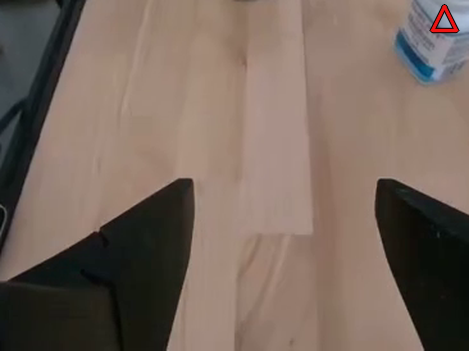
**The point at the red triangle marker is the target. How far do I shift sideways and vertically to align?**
The offset is 112 mm right and 26 mm up.

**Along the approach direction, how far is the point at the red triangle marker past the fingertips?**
Estimated 174 mm.

